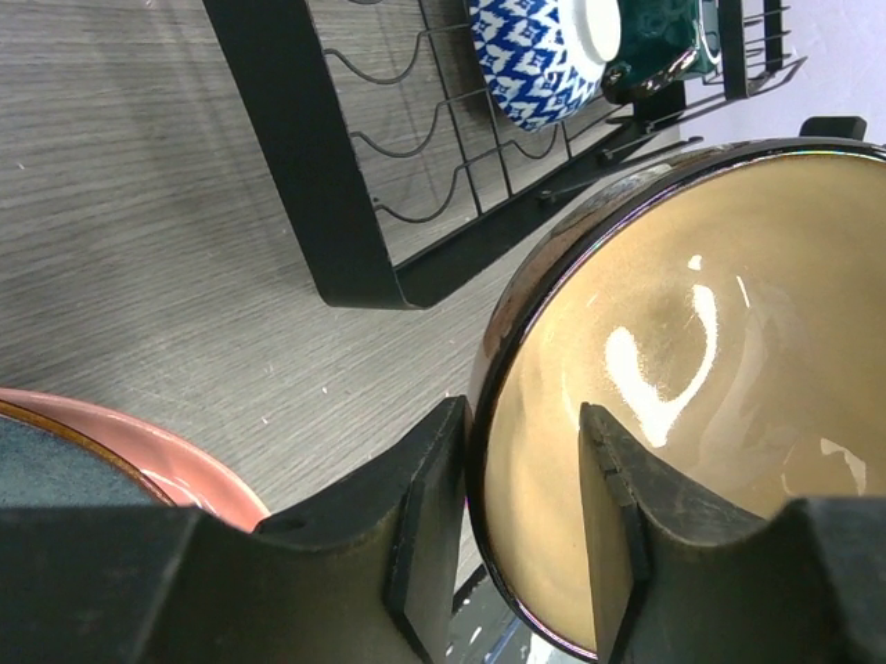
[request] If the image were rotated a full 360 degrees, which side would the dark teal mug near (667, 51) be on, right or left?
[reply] Right
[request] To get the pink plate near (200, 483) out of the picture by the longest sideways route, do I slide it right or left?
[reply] Right
